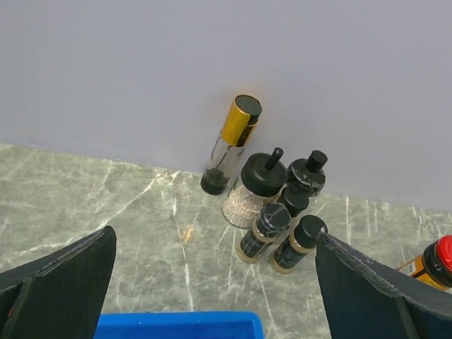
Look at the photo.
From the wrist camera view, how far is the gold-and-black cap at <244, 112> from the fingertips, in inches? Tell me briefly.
12.6 inches, roughly.

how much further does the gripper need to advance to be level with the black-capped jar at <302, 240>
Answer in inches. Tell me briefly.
About 6.6 inches.

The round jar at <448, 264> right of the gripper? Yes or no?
yes

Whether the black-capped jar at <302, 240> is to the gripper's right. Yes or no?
yes

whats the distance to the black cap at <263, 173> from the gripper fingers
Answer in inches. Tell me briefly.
13.3 inches in a straight line.

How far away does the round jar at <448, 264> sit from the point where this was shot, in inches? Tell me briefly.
The round jar at <448, 264> sits about 18.0 inches away.

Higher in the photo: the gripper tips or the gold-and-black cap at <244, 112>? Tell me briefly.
The gold-and-black cap at <244, 112> is higher in the photo.

